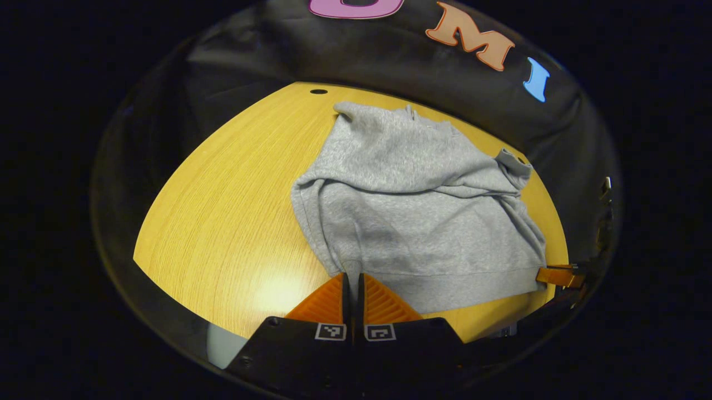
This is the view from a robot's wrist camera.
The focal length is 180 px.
- Estimate depth: the spot at pixel (425, 314).
[a] 5.1 cm [b] 8.5 cm [c] 14.0 cm [d] 3.1 cm
- c
- What is the distance between the spot at pixel (382, 118) and the spot at pixel (474, 211), measured point to point?
[a] 20.4 cm [b] 10.3 cm [c] 28.8 cm [d] 14.5 cm
- a
- Verify: the spot at pixel (352, 249) has smaller depth from the camera than the spot at pixel (391, 101).
[a] Yes [b] No
- a
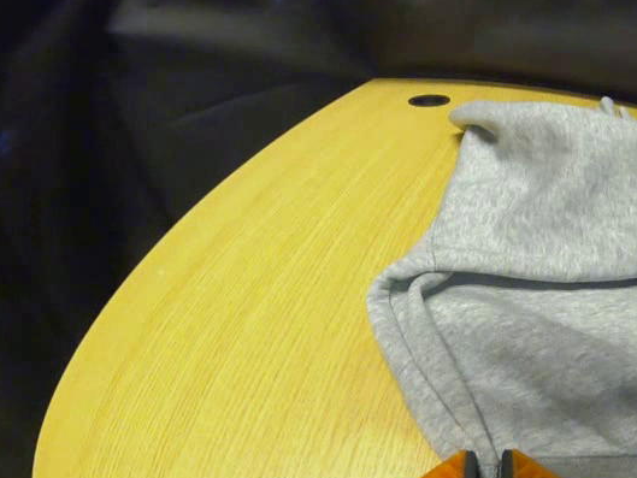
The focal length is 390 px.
- Estimate depth: the spot at pixel (384, 226).
[a] 12.0 cm [b] 26.2 cm
- b
- What is the distance between the spot at pixel (364, 412) and the spot at pixel (594, 222), measured point to point?
[a] 39.8 cm [b] 60.9 cm [c] 16.9 cm [d] 25.9 cm
- c
- Verify: the spot at pixel (410, 438) has smaller depth from the camera than the spot at pixel (393, 17).
[a] Yes [b] No
- a
